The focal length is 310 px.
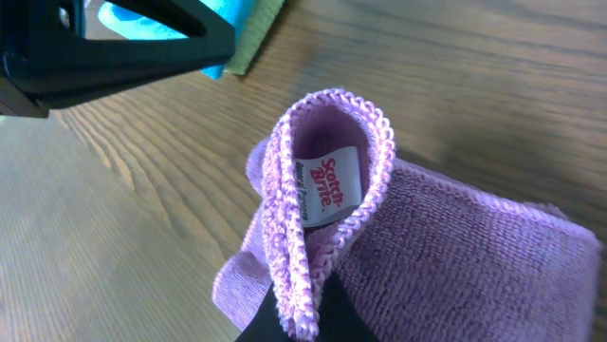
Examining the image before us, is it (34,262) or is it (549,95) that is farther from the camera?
(34,262)

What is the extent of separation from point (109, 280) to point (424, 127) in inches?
10.72

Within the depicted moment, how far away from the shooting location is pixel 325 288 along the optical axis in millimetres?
72

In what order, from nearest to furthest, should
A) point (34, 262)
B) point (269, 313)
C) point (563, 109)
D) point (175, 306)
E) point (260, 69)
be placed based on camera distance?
point (269, 313)
point (563, 109)
point (175, 306)
point (260, 69)
point (34, 262)

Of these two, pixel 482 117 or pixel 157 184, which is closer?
pixel 482 117

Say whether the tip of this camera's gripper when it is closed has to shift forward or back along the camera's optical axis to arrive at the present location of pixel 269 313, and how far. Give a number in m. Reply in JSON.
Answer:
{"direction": "back", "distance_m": 0.033}

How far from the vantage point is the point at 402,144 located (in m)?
0.18

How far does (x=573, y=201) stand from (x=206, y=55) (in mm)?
169

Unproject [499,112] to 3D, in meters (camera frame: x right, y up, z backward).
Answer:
(0.104, 0.030, -0.159)

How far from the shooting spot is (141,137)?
0.32 m

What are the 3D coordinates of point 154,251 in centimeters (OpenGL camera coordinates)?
(-11.7, -6.5, -24.4)

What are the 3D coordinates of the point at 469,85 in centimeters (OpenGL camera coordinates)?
(9.6, 4.8, -17.3)

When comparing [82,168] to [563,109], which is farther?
[82,168]

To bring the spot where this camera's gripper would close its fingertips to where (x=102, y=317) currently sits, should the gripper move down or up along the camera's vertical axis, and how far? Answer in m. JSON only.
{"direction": "down", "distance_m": 0.083}

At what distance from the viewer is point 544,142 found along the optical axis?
144 mm

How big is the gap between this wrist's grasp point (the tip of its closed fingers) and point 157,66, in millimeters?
95

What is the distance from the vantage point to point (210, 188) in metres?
0.24

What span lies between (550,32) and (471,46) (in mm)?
37

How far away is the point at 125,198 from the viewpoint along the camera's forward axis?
29.1 cm

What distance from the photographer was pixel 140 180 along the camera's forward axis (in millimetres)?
289

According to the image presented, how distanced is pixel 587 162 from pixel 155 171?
30.2cm

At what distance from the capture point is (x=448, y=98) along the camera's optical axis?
176 mm

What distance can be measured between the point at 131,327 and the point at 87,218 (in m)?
0.14

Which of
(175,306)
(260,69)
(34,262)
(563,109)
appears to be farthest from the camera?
(34,262)

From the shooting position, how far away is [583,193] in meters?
0.13

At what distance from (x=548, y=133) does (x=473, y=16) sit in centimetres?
8.9

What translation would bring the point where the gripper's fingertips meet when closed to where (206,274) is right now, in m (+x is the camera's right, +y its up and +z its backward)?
(-0.065, -0.037, -0.116)
